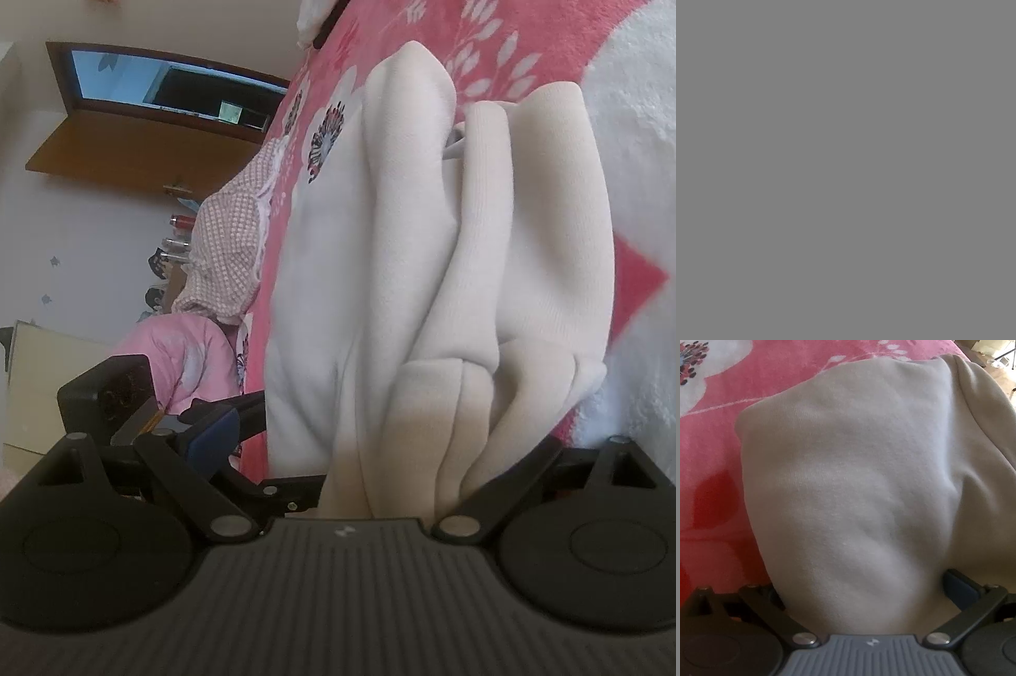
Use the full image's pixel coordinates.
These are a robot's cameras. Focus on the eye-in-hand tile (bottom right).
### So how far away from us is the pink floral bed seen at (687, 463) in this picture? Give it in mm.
~165 millimeters

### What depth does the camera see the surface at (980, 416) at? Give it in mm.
~147 millimeters

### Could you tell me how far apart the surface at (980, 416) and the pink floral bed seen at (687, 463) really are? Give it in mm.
~251 millimeters

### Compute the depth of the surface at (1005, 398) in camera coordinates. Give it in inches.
~5.8 inches

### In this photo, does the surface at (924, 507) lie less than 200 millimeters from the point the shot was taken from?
yes

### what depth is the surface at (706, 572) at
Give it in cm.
~14.0 centimeters

